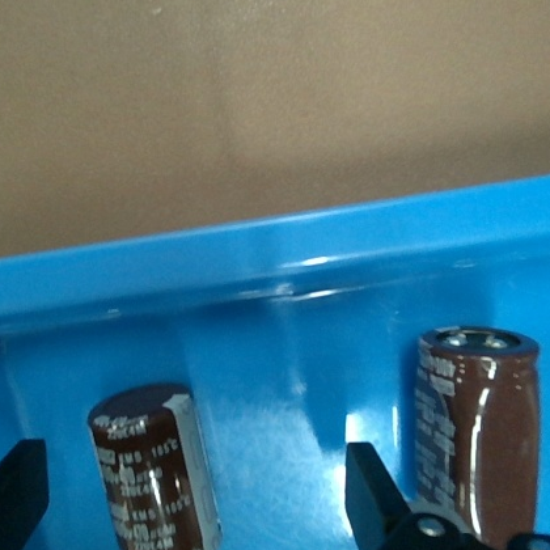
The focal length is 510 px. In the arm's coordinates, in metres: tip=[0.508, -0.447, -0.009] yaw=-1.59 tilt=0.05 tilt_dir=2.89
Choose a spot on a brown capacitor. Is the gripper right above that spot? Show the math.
Brown capacitor: pixel (148, 482)
Spot straight below the gripper: (196, 469)
Gap right in the image ≈ -0.009 m
Gap up in the image ≈ 0.014 m, after correcting for the viewing angle (in raw pixels, the point is below the landing spot)
Image right, in the arm's axes = (cos(yaw), sin(yaw)) = (cos(-1.59), sin(-1.59)) = (-0.019, -1.000)
Image up, in the arm's axes = (-sin(yaw), cos(yaw)) = (1.000, -0.019)
Move = gap right · image right + gap up · image up = -0.009 · (-0.019, -1.000) + 0.014 · (1.000, -0.019) = (0.014, 0.009) m
Target = tip + move = (0.508, -0.447) + (0.014, 0.009) = (0.522, -0.438) m
Distance to move = √(0.014² + 0.009²) = 0.017 m
Lined up (within 0.02 m)? 0.017 < 0.02, so yes
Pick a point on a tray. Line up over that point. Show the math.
Tray: pixel (198, 253)
Spot straight below the gripper: (196, 469)
Gap right in the image ≈ 0.006 m
Gap up in the image ≈ 0.073 m
Image right, in the arm's axes = (cos(yaw), sin(yaw)) = (cos(-1.59), sin(-1.59)) = (-0.019, -1.000)
Image up, in the arm's axes = (-sin(yaw), cos(yaw)) = (1.000, -0.019)
Move = gap right · image right + gap up · image up = 0.006 · (-0.019, -1.000) + 0.073 · (1.000, -0.019) = (0.073, -0.007) m
Target = tip + move = (0.508, -0.447) + (0.073, -0.007) = (0.581, -0.454) m
Distance to move = √(0.073² + (-0.007)²) = 0.073 m
Already lined up (within 0.02 m)? 0.073 ≥ 0.02, so no
